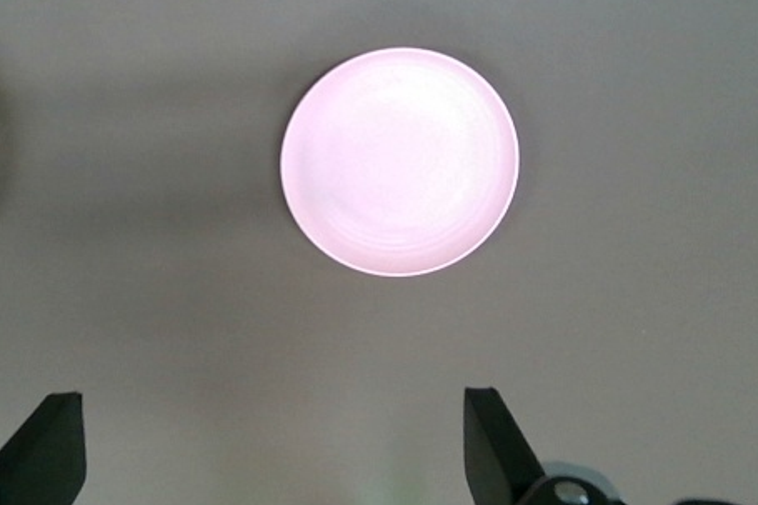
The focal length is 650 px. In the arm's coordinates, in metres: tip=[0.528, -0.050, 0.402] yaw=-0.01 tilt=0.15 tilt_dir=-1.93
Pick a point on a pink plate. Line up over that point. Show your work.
Pink plate: pixel (400, 159)
Going straight down, the gripper lands at: (322, 120)
Gap right in the picture ≈ 0.066 m
Gap up in the picture ≈ -0.036 m
Picture right, in the arm's axes = (cos(yaw), sin(yaw)) = (cos(-0.01), sin(-0.01)) = (1.000, -0.010)
Picture up, in the arm's axes = (-sin(yaw), cos(yaw)) = (0.010, 1.000)
Move = gap right × picture right + gap up × picture up = 0.066 × (1.000, -0.010) + (-0.036) × (0.010, 1.000) = (0.066, -0.037) m
Target = tip + move = (0.528, -0.050) + (0.066, -0.037) = (0.594, -0.087) m
Distance to move = √(0.066² + (-0.037)²) = 0.076 m
Lined up before the move (within 0.02 m)? 0.076 ≥ 0.02, so no
